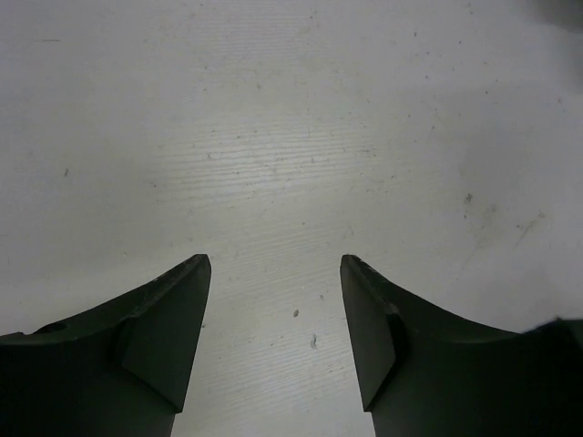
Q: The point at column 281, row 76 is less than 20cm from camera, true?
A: No
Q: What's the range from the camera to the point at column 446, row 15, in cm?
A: 33.4cm
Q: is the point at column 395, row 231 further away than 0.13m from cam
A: Yes
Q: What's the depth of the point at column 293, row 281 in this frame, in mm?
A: 276mm
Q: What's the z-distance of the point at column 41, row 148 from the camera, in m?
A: 0.225m
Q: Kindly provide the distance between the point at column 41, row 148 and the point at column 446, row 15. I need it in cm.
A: 36.1cm
